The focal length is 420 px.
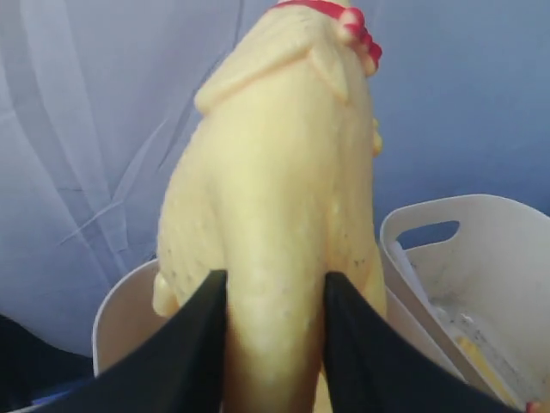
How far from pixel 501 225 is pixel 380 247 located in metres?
0.156

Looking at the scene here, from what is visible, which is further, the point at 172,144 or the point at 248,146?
the point at 172,144

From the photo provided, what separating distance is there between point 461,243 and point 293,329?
36.7cm

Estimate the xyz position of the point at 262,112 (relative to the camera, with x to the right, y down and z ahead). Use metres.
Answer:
(-0.003, -0.020, 0.110)

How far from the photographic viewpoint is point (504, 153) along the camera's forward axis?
60.2 centimetres

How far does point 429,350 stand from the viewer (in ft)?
0.808

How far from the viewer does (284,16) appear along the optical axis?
13.2cm

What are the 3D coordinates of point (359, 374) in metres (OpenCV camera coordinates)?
(0.015, 0.032, 0.073)

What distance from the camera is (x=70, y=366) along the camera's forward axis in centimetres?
65.9

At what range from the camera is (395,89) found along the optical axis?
0.464m

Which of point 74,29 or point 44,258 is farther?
point 44,258

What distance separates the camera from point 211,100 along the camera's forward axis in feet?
0.389

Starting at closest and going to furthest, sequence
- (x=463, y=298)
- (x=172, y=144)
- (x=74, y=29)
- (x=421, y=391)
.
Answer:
(x=421, y=391), (x=74, y=29), (x=172, y=144), (x=463, y=298)

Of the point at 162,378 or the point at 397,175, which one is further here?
the point at 397,175

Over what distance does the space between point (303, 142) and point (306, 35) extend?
33 mm

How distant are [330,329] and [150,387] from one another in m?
0.047

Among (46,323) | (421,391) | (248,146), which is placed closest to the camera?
(421,391)

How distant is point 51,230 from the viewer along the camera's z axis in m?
0.422

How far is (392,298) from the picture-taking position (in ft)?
0.890

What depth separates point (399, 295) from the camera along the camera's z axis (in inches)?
11.20

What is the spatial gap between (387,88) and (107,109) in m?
0.283

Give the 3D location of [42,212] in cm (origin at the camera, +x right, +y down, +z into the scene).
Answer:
(-22.0, 2.3, 40.5)

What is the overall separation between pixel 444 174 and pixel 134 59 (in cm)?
43.0
